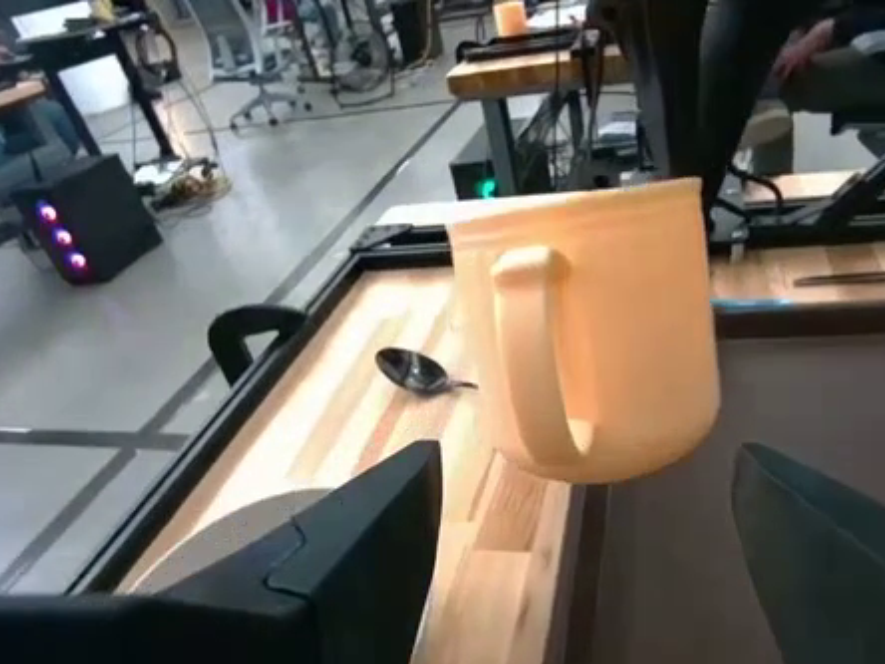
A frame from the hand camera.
> Does the mug fall inside the right half of the frame?
yes
> Left or right: which direction should I push the mug to close its gap with the photo's centre line?
left
